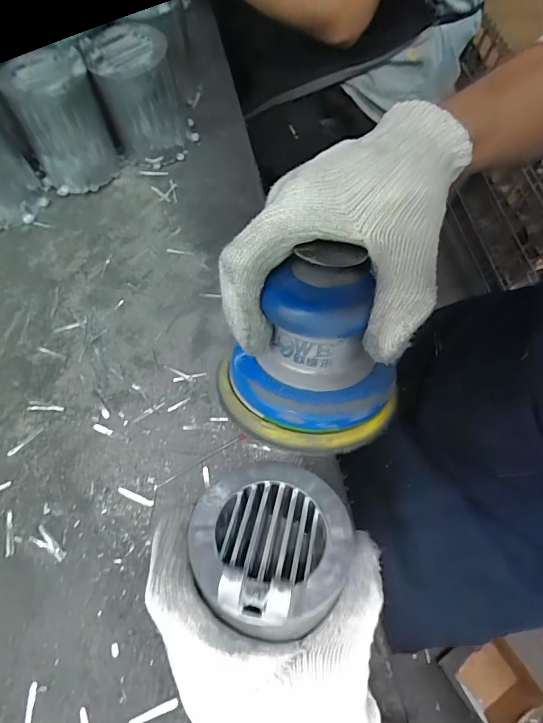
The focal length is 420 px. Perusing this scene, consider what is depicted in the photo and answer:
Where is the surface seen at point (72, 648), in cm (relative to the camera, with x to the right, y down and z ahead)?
(-15.3, 22.2, 32.2)

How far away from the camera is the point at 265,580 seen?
0.682 feet

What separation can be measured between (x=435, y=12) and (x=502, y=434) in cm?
60.9

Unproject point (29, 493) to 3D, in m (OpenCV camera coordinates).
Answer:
(-0.215, 0.118, 0.372)

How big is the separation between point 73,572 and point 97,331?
0.739 feet

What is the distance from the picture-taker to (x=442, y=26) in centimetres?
62.0

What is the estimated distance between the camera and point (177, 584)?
0.208 metres

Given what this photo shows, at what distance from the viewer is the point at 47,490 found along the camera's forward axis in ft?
1.220

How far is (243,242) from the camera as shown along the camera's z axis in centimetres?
19.9

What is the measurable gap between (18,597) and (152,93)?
49.2cm

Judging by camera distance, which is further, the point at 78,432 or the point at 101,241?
the point at 101,241

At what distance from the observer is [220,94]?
1.930 feet

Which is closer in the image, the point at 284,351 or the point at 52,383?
the point at 284,351

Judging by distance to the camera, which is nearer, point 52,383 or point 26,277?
point 52,383

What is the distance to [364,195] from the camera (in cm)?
20.8

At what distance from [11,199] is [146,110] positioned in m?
0.182

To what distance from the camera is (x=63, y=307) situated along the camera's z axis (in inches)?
17.61

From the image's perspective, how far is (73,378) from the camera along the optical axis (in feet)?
1.360

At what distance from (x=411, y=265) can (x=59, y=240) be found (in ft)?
1.432

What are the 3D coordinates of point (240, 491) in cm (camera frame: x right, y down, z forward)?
(-1.8, 7.6, 24.3)

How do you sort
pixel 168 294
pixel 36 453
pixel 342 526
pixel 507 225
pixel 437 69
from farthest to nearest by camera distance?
pixel 507 225, pixel 437 69, pixel 168 294, pixel 36 453, pixel 342 526

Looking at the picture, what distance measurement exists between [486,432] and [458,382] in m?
0.055

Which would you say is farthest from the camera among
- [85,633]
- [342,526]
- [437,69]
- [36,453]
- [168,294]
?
[437,69]
